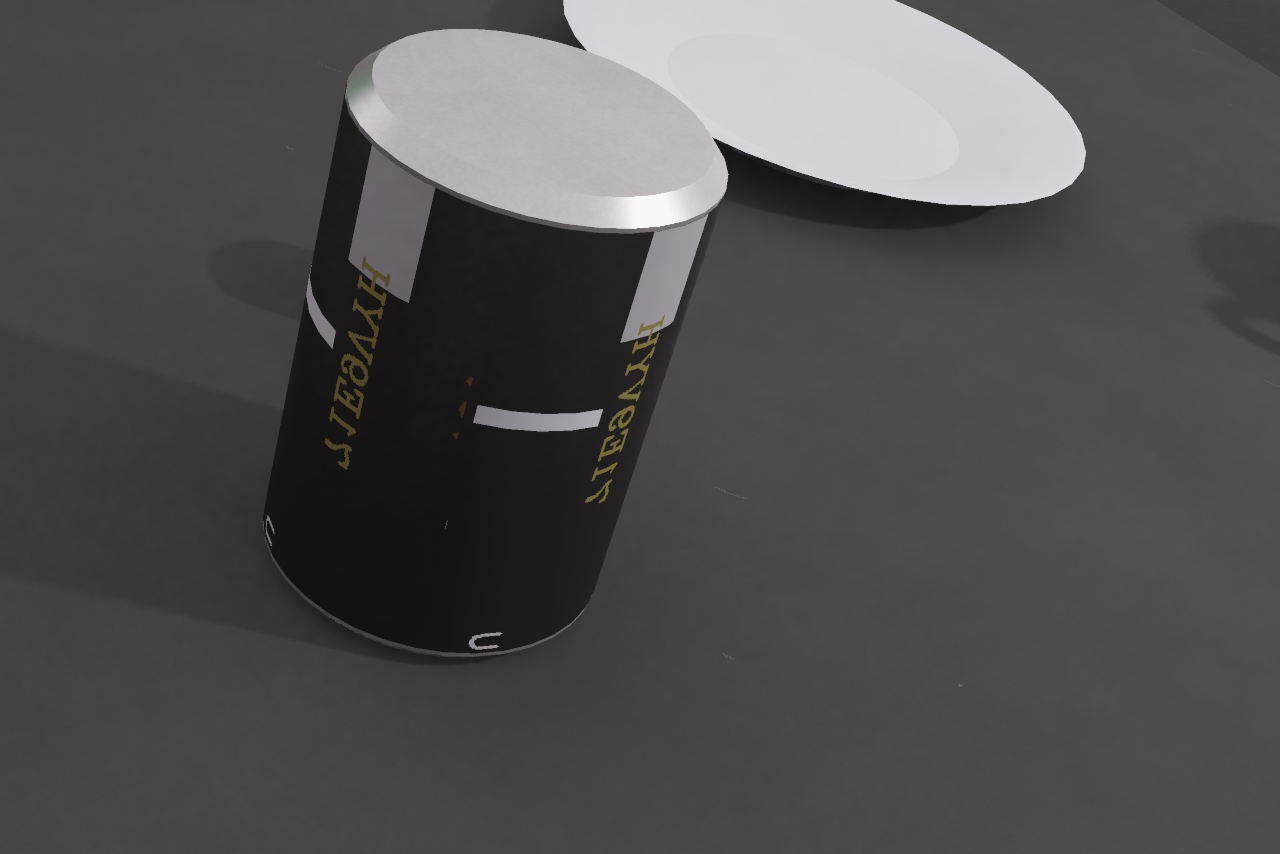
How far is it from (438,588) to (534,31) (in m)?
0.349

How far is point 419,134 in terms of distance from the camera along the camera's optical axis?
1.047 feet

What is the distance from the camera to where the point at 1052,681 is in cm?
42.4

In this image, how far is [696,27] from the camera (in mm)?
692

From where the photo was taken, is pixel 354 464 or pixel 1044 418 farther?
pixel 1044 418

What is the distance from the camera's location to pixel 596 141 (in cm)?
33.6

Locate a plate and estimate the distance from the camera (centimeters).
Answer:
(848,94), 68.2 centimeters

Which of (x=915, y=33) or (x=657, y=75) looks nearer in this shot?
(x=657, y=75)

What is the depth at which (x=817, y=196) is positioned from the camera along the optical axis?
2.001 feet

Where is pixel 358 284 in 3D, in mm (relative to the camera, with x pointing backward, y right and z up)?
(-334, -52, 26)

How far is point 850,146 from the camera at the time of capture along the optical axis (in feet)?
2.106

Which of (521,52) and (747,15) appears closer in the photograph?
(521,52)

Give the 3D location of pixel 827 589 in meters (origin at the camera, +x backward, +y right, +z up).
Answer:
(-0.430, 0.044, -0.038)

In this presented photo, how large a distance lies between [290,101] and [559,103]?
240 mm

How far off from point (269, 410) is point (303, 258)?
0.073 metres

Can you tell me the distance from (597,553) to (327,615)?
0.057 metres

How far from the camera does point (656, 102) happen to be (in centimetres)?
35.8

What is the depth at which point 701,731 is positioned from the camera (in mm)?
378
